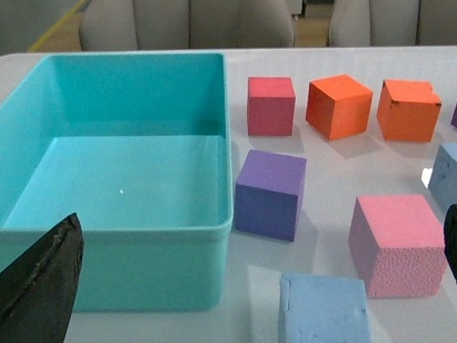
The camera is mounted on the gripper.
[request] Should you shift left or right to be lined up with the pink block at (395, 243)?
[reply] right
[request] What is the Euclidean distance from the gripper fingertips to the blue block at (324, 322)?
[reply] 226 mm
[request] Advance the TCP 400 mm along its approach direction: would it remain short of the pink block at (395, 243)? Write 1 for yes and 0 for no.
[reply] 0
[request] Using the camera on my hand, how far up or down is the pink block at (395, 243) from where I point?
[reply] 188 mm down
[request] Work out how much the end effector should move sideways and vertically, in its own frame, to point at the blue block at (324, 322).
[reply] 65 mm right, then 190 mm down
